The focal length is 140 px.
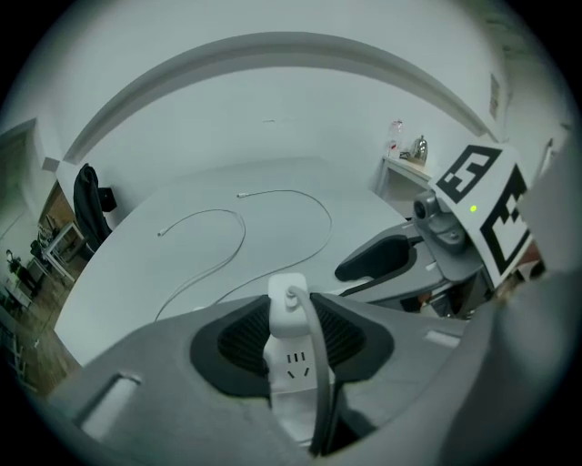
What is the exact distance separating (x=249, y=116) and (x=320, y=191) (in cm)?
73.9

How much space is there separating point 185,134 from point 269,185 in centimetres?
82.9

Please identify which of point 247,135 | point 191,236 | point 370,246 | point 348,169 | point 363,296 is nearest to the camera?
point 363,296

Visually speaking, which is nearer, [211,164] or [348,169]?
[211,164]

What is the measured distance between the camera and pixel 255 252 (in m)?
0.24

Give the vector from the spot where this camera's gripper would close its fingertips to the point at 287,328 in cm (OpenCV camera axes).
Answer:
(-1.0, 2.7, -1.1)

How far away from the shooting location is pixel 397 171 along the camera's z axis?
828mm

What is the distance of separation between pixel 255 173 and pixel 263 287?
56.7cm

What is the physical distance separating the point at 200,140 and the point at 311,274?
106.9cm

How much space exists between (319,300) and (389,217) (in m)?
0.33

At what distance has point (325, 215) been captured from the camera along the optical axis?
32.5 centimetres

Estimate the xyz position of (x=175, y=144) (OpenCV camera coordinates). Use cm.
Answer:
(-81.1, -61.6, 70.4)

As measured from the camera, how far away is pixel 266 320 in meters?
0.10

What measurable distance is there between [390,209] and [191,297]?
1.614 ft

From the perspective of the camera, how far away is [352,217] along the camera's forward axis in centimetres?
31.5

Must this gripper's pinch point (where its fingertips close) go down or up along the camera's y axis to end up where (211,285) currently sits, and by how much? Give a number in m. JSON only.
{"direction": "down", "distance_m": 0.033}

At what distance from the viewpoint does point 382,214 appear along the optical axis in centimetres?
32.0

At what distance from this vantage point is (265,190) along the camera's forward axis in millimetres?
447

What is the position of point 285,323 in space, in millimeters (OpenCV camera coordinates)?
(-4, 75, 99)

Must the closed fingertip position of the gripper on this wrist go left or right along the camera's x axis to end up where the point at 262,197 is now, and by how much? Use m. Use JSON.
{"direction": "left", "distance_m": 0.094}

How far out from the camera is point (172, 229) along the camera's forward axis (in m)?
0.31

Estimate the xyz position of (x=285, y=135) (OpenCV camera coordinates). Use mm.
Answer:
(-35, -629, 791)

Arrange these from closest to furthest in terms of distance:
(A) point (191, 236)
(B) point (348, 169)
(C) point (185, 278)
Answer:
(C) point (185, 278) < (A) point (191, 236) < (B) point (348, 169)

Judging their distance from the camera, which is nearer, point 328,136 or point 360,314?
point 360,314

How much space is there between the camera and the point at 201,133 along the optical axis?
2.298ft

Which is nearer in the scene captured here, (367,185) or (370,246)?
(370,246)

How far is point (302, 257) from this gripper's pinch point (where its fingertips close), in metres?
0.12
